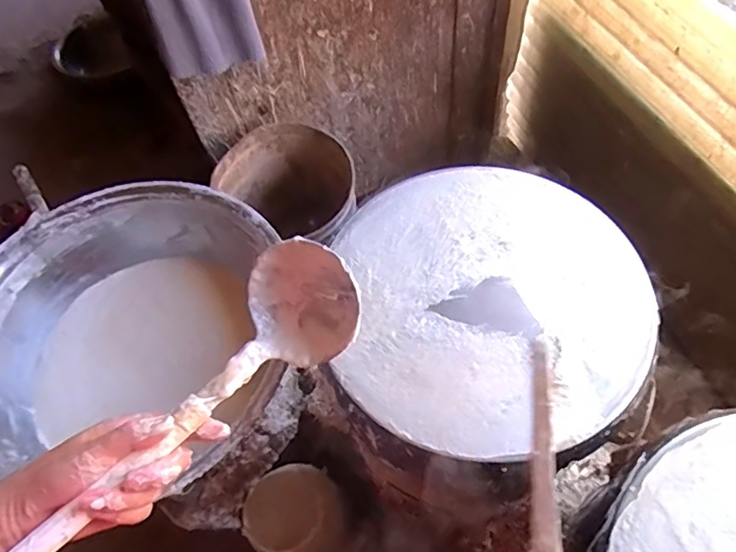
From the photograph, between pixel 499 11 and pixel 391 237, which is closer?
pixel 391 237

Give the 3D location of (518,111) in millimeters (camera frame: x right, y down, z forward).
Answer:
(509, -555, 1849)

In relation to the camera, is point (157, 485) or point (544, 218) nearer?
point (157, 485)

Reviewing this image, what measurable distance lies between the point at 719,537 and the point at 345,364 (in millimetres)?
384

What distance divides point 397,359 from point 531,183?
1.018ft

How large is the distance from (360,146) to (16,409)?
1.018m

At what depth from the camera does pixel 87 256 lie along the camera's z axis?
1.032 metres

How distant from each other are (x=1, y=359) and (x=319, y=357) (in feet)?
2.495

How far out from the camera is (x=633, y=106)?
126.6cm

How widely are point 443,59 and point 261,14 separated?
497 mm

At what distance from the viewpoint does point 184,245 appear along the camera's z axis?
1056 mm

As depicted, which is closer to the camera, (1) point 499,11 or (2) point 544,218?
(2) point 544,218

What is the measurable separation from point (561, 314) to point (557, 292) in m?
0.028

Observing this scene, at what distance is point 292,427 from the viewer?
106.2cm

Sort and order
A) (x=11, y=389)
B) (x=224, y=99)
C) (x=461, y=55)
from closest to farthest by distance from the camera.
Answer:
1. (x=11, y=389)
2. (x=224, y=99)
3. (x=461, y=55)

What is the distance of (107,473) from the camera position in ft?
1.246

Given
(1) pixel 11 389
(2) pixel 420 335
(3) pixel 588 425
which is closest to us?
(3) pixel 588 425

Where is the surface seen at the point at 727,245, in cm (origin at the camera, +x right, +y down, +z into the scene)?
(77.6, -6.5, 116.0)

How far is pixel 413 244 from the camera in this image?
2.204ft

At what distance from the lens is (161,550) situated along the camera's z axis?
1.222 meters

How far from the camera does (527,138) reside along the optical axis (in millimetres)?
1911

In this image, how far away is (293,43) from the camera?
4.062 feet

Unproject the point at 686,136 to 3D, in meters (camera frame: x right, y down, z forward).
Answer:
(0.671, -0.292, 1.134)
